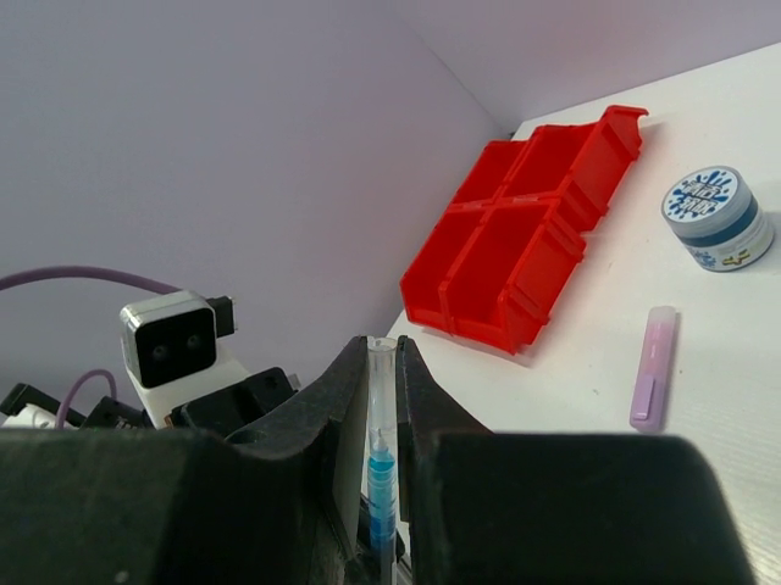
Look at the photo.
What's the biggest dimension of the blue-lidded tub seen at <712, 210>?
(1) 17.8cm
(2) 9.0cm
2

what's the real distance the purple marker seen at <649, 399> to the blue-lidded tub seen at <712, 210>
(1) 16.1cm
(2) 11.3cm
1

From where the camera stands, is the purple marker seen at <649, 399> or the red four-compartment tray seen at <492, 268> closer?
(1) the red four-compartment tray
(2) the purple marker
2

